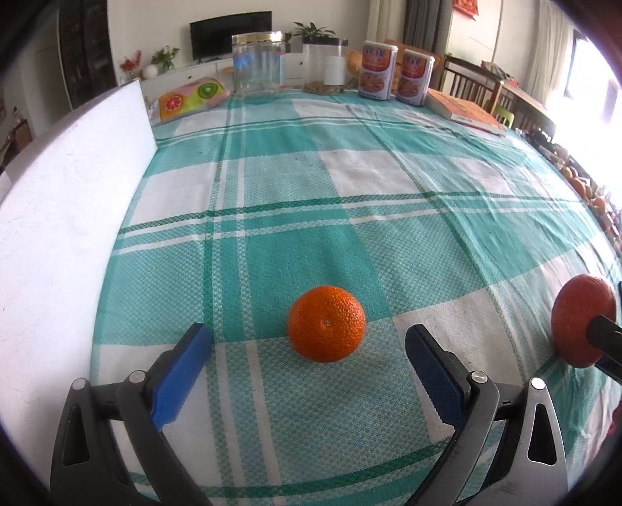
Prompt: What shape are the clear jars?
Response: Cylindrical

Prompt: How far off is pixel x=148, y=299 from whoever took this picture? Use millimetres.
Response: approximately 121mm

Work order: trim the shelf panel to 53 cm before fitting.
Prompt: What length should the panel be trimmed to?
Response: 53 cm

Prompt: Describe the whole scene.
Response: A gripper with two dark fingers reaches over a table covered by a teal and white checked cloth, with an orange fruit between the fingers. A reddish round fruit is at the right edge beside another dark gripper part, and jars, cans and a colourful packet stand at the far end. Behind them is a bright room with a TV, plants and curtains.

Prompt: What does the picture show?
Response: It shows a gripper's view of a cloth-covered table with fruit on it, in a home-like room.

